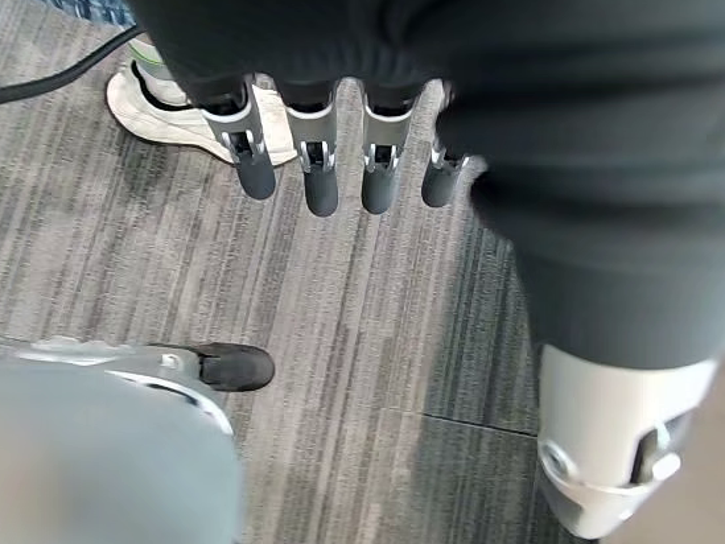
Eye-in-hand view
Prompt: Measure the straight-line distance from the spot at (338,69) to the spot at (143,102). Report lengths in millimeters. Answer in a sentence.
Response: Measured point to point, the spot at (338,69) and the spot at (143,102) are 573 mm apart.

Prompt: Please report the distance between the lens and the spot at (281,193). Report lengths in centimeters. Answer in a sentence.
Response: In this image, the depth of the spot at (281,193) is roughly 60.6 cm.

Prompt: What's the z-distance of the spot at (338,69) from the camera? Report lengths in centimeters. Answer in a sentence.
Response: Along the camera's viewing axis, the spot at (338,69) is 8.0 cm out.

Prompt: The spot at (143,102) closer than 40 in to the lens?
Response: Yep.

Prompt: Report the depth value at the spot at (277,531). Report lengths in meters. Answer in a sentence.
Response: The distance from the camera to the spot at (277,531) is 0.532 m.

